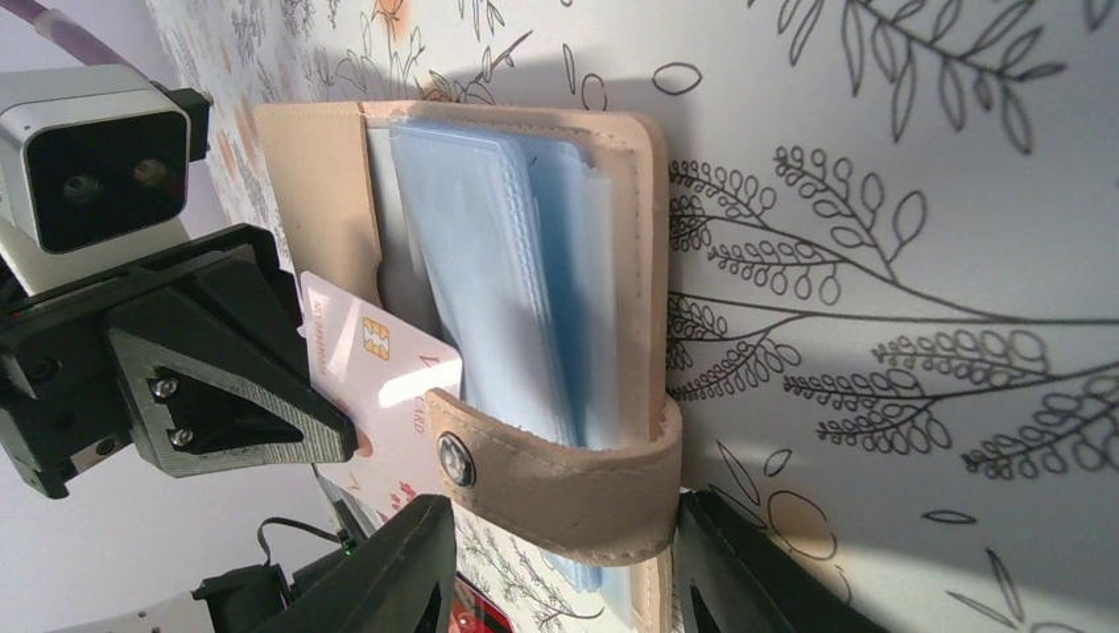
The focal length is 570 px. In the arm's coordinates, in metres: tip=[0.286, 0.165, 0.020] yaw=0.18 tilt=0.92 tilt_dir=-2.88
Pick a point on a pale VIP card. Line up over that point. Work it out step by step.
Pale VIP card: at (379, 361)
Where the gripper would land: (573, 522)
Offset right in the picture ≈ -0.079 m
Offset up in the picture ≈ -0.006 m, after correcting for the viewing angle (in raw pixels, the point is above the landing spot)
Picture right, in the arm's axes = (cos(yaw), sin(yaw)) = (cos(0.18), sin(0.18)) = (0.984, 0.179)
Picture up, in the arm's axes = (-sin(yaw), cos(yaw)) = (-0.179, 0.984)
Move = offset right · picture right + offset up · picture up = -0.079 · (0.984, 0.179) + (-0.006) · (-0.179, 0.984) = (-0.077, -0.020) m
New position = tip + move = (0.286, 0.165) + (-0.077, -0.020) = (0.209, 0.145) m
Distance to move = √((-0.077)² + (-0.020)²) = 0.080 m
Lined up already (within 0.02 m)? 0.080 ≥ 0.02, so no
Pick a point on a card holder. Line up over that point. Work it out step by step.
Card holder: at (585, 501)
Where the gripper would land: (573, 522)
Offset right in the picture ≈ 0.006 m
Offset up in the picture ≈ 0.013 m
Picture right, in the arm's axes = (cos(yaw), sin(yaw)) = (cos(0.18), sin(0.18)) = (0.984, 0.179)
Picture up, in the arm's axes = (-sin(yaw), cos(yaw)) = (-0.179, 0.984)
Move = offset right · picture right + offset up · picture up = 0.006 · (0.984, 0.179) + 0.013 · (-0.179, 0.984) = (0.004, 0.014) m
New position = tip + move = (0.286, 0.165) + (0.004, 0.014) = (0.290, 0.179) m
Distance to move = √(0.004² + 0.014²) = 0.015 m
Lined up already (within 0.02 m)? 0.015 < 0.02, so yes
